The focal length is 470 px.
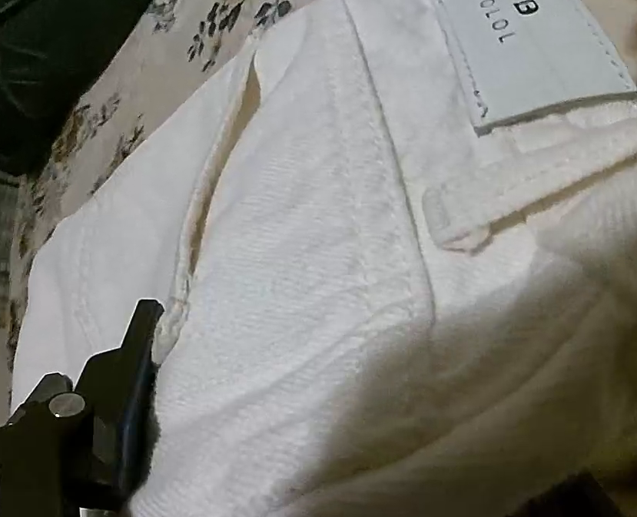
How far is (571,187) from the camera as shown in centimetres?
8.8

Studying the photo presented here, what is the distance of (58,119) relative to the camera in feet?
4.357

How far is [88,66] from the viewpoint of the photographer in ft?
3.766

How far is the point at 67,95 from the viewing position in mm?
1236
